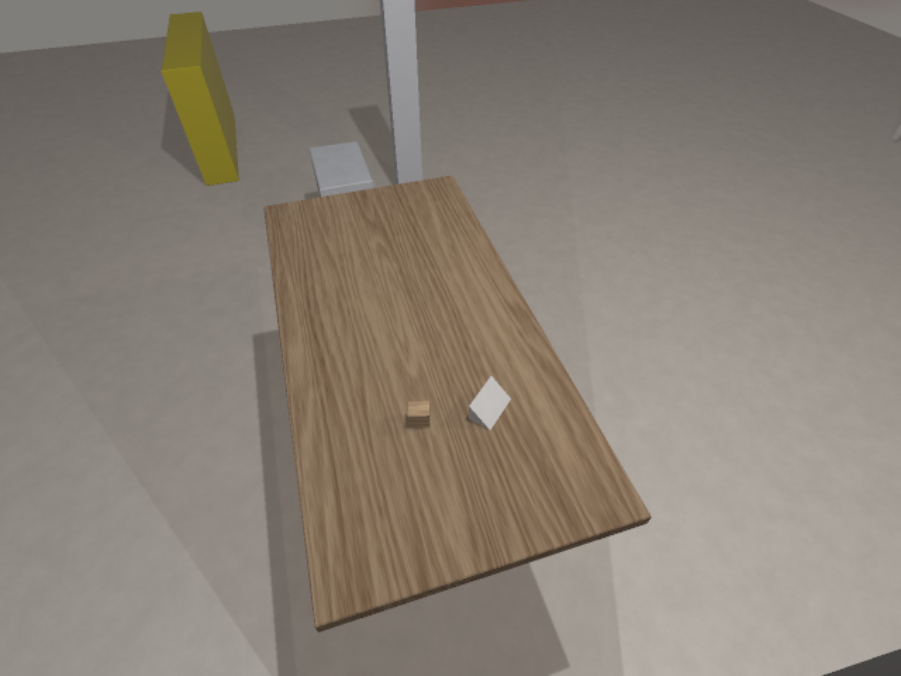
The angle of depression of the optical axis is 48°.
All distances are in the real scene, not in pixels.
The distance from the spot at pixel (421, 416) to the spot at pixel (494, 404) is 13.7 centimeters.
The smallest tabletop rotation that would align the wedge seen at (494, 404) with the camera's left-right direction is 58°.
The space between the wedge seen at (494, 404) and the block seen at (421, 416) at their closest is 6.9 centimeters.
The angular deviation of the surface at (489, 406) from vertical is 48°.
